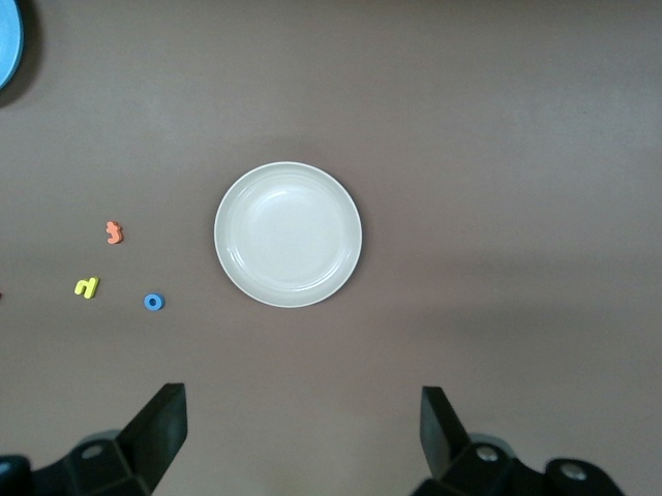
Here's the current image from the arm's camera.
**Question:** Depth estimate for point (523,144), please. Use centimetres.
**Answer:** Approximately 53.3 cm.

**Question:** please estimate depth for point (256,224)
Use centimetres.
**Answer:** Approximately 55.2 cm.

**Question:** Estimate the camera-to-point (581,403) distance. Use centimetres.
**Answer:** Approximately 59.9 cm.

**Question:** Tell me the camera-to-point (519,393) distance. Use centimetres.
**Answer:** Approximately 59.9 cm.

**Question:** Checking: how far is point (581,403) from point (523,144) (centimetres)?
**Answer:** Approximately 39.9 cm.

